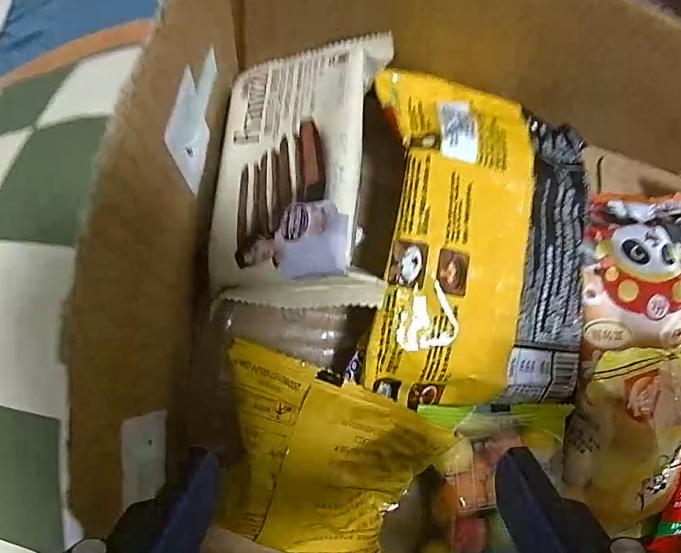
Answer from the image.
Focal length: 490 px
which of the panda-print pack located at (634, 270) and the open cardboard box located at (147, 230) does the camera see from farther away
The panda-print pack sits farther back.
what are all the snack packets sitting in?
a cardboard box
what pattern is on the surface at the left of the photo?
green and white checks
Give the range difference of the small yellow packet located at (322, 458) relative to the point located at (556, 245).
-1.6 inches.
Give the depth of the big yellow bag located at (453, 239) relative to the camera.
Looks like 6.9 inches.
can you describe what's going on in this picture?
a gripper is reaching over an open carton holding a mix of packaged snacks. there are yellow packs, a cream-coloured one with brown bars pictured on it, and a few colourful ones toward the right. a checkered surface shows on the left.
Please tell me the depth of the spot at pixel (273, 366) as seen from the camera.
Approximately 6.3 inches.
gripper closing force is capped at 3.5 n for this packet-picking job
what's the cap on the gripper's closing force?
3.5 n
